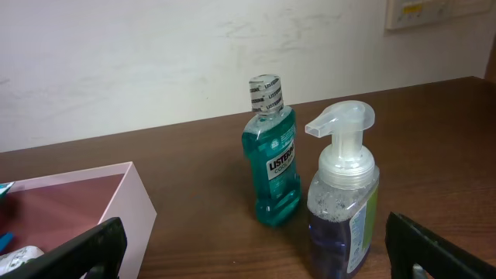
Euclidean distance to the mouthwash bottle at pixel [267, 138] from fingertips = 16.2 cm.
